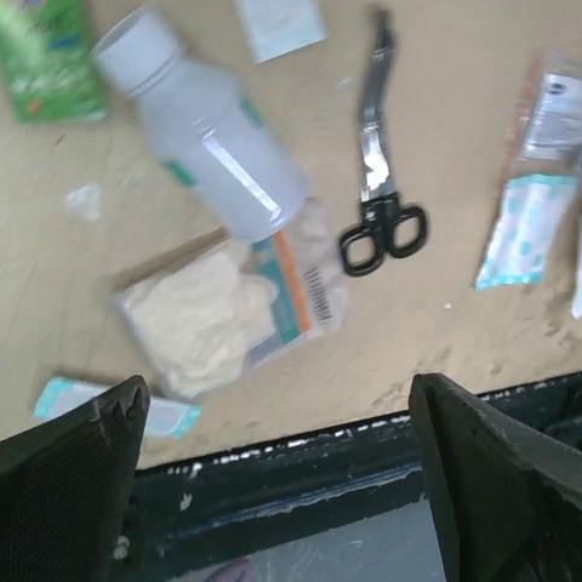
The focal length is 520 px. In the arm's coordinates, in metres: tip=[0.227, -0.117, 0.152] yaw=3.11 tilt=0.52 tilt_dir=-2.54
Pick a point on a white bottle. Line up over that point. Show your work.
White bottle: at (209, 150)
Spot straight below the gripper: (179, 213)
Gap right in the picture: about 0.007 m
Gap up in the picture: about 0.041 m
Picture right, in the arm's axes = (cos(yaw), sin(yaw)) = (cos(3.11), sin(3.11)) = (-1.000, 0.032)
Picture up, in the arm's axes = (-sin(yaw), cos(yaw)) = (-0.032, -1.000)
Move = gap right * picture right + gap up * picture up = 0.007 * (-1.000, 0.032) + 0.041 * (-0.032, -1.000) = (-0.008, -0.041) m
Goal = tip + move = (0.227, -0.117) + (-0.008, -0.041) = (0.219, -0.158) m
Distance to move = sqrt((-0.008)^2 + (-0.041)^2) = 0.042 m
Lined up before the move (within 0.02 m)? 0.042 >= 0.02, so no
